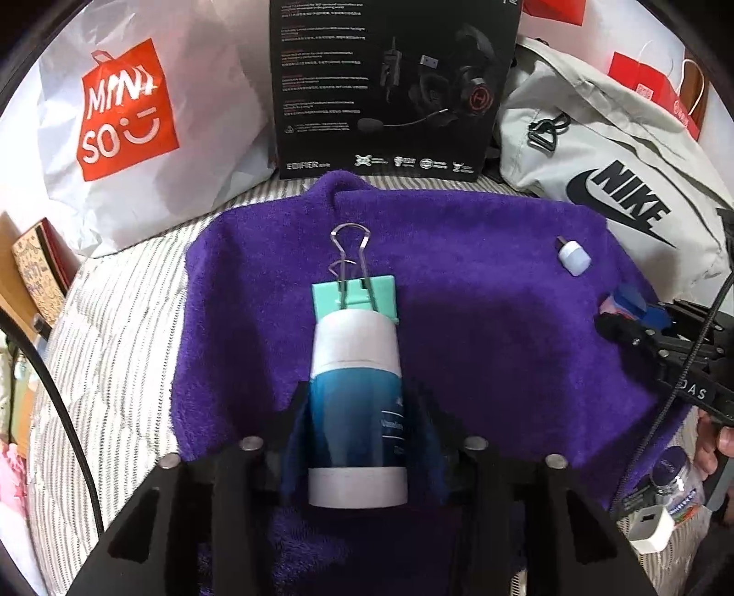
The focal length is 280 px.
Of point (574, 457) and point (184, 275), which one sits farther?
point (184, 275)

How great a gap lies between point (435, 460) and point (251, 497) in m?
0.051

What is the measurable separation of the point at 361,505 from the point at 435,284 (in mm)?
131

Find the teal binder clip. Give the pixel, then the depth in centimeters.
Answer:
(353, 298), 13.9 centimeters

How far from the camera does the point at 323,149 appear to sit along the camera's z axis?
22.2 centimetres

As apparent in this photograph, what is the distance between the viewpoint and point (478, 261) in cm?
18.2

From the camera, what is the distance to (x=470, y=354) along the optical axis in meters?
0.142

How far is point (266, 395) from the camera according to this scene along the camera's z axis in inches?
4.85

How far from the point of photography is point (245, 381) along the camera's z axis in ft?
0.389

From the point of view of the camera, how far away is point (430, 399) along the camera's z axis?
0.098 metres

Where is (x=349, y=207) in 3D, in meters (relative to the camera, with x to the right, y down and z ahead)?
(-0.008, -0.068, 0.166)

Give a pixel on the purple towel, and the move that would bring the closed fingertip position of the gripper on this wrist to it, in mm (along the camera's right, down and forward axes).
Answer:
(482, 344), offset (66, -20, 15)

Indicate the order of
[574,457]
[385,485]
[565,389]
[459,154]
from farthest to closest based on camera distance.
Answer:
[459,154] → [565,389] → [574,457] → [385,485]

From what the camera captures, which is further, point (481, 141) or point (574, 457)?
point (481, 141)

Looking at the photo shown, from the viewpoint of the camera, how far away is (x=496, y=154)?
26.1 cm

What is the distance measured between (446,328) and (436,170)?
0.622 ft

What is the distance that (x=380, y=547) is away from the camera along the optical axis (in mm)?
88

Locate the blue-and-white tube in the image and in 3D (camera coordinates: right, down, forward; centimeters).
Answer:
(356, 404), at (-0.2, 2.8, 9.0)

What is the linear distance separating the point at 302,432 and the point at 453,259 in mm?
147

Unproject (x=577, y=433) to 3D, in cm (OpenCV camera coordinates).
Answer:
(12.2, 6.5, 11.5)
